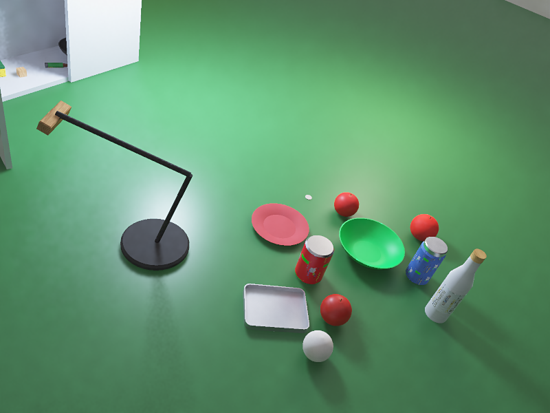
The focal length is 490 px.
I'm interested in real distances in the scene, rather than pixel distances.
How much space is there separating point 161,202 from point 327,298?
524 mm

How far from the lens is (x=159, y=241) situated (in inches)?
47.71

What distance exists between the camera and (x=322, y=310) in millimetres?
1147

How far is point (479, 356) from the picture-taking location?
120.3 cm

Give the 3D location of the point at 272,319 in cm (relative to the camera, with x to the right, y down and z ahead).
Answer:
(-0.6, 26.0, 114.2)

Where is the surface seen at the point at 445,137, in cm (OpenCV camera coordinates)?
(68.9, -27.9, 199.2)

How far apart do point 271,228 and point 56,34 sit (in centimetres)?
110.0

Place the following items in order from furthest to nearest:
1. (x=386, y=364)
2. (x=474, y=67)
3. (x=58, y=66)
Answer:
1. (x=474, y=67)
2. (x=58, y=66)
3. (x=386, y=364)

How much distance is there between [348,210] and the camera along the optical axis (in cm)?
143.6

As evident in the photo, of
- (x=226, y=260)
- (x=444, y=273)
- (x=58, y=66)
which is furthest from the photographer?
(x=58, y=66)

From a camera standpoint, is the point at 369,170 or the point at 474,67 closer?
the point at 369,170

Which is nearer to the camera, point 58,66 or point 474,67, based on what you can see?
point 58,66

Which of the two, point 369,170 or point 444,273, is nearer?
point 444,273

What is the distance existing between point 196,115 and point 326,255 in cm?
77.8

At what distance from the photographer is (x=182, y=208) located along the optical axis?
1345mm

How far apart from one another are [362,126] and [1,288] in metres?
1.34

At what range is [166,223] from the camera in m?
1.16

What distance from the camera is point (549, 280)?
58.16 inches

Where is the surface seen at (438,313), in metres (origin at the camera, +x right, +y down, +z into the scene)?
(0.409, 0.267, 1.232)

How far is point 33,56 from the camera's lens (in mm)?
1704

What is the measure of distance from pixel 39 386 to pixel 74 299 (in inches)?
7.93

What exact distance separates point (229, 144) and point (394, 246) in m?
0.62

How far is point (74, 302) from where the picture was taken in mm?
1059
